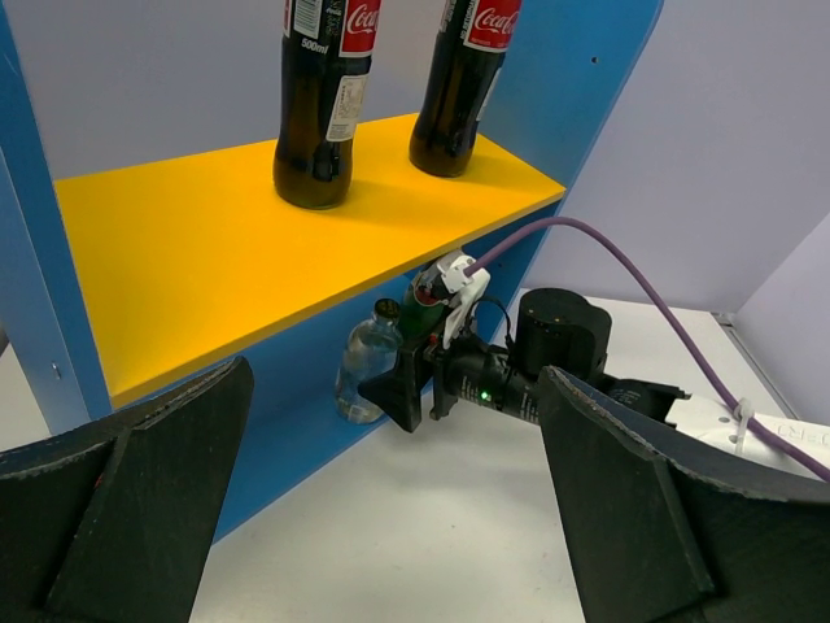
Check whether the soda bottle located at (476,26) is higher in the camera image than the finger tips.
Yes.
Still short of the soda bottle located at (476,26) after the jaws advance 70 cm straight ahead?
No.
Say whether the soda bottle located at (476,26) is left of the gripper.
No.
